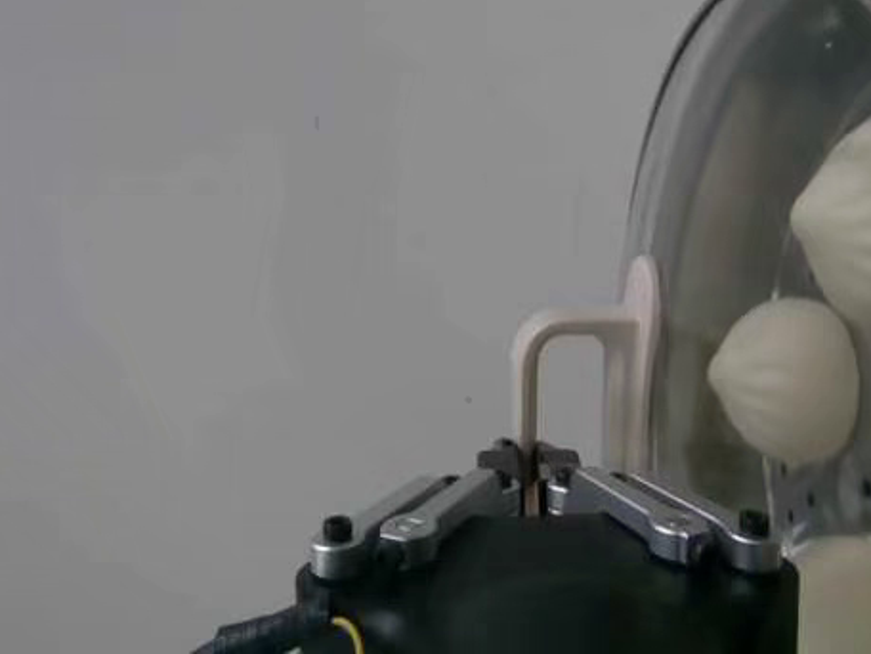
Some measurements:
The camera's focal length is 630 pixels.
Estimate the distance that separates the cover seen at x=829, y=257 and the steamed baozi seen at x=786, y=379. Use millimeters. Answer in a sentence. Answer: The real-world distance between the cover seen at x=829, y=257 and the steamed baozi seen at x=786, y=379 is approximately 68 millimeters.
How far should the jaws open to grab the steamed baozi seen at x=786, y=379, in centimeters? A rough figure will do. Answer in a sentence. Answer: The span of the steamed baozi seen at x=786, y=379 from edge to edge is 6 centimeters.
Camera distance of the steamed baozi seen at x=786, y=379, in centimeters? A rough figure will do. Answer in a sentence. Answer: The steamed baozi seen at x=786, y=379 is at a depth of 27 centimeters.
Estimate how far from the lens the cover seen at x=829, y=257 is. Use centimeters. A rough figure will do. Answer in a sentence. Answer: The cover seen at x=829, y=257 sits 22 centimeters from the camera.
